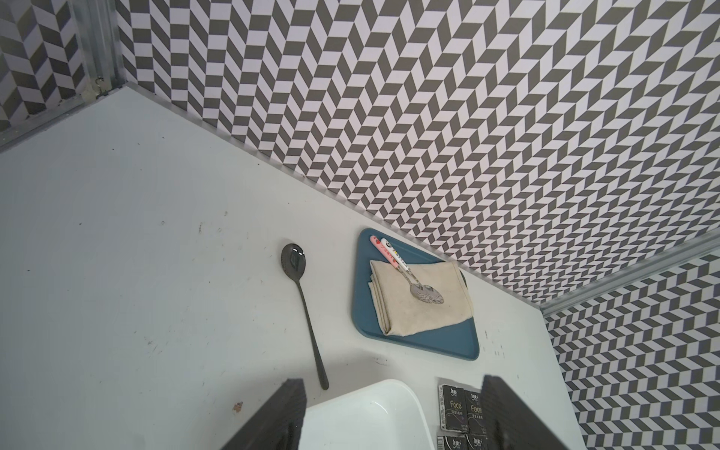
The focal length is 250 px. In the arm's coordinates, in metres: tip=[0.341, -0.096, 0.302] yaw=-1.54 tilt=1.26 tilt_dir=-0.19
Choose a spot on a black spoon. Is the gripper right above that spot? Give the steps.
Black spoon: at (293, 255)
Spot straight below the gripper: (230, 440)
Offset right in the picture ≈ 0.014 m
Offset up in the picture ≈ 0.227 m
Picture right, in the arm's axes = (cos(yaw), sin(yaw)) = (cos(-1.54), sin(-1.54)) = (0.031, -1.000)
Picture up, in the arm's axes = (-sin(yaw), cos(yaw)) = (1.000, 0.031)
Move = offset right * picture right + offset up * picture up = 0.014 * (0.031, -1.000) + 0.227 * (1.000, 0.031) = (0.227, -0.007) m
Goal = tip + move = (0.341, -0.096) + (0.227, -0.007) = (0.568, -0.103) m
Length of the move = sqrt(0.227^2 + (-0.007)^2) = 0.227 m
Lined up (within 0.02 m)? 0.227 >= 0.02, so no
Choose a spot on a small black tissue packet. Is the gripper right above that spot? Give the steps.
Small black tissue packet: at (453, 419)
Spot straight below the gripper: (230, 440)
Offset right in the picture ≈ 0.331 m
Offset up in the picture ≈ 0.039 m
Picture right, in the arm's axes = (cos(yaw), sin(yaw)) = (cos(-1.54), sin(-1.54)) = (0.031, -1.000)
Picture up, in the arm's axes = (-sin(yaw), cos(yaw)) = (1.000, 0.031)
Move = offset right * picture right + offset up * picture up = 0.331 * (0.031, -1.000) + 0.039 * (1.000, 0.031) = (0.049, -0.330) m
Goal = tip + move = (0.341, -0.096) + (0.049, -0.330) = (0.390, -0.426) m
Length of the move = sqrt(0.049^2 + (-0.330)^2) = 0.334 m
Lined up (within 0.02 m)? 0.334 >= 0.02, so no
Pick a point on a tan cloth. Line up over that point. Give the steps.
Tan cloth: at (408, 316)
Spot straight below the gripper: (230, 440)
Offset right in the picture ≈ 0.244 m
Offset up in the picture ≈ 0.184 m
Picture right, in the arm's axes = (cos(yaw), sin(yaw)) = (cos(-1.54), sin(-1.54)) = (0.031, -1.000)
Picture up, in the arm's axes = (-sin(yaw), cos(yaw)) = (1.000, 0.031)
Move = offset right * picture right + offset up * picture up = 0.244 * (0.031, -1.000) + 0.184 * (1.000, 0.031) = (0.192, -0.238) m
Goal = tip + move = (0.341, -0.096) + (0.192, -0.238) = (0.533, -0.334) m
Length of the move = sqrt(0.192^2 + (-0.238)^2) = 0.306 m
Already lined up (within 0.02 m)? 0.306 >= 0.02, so no
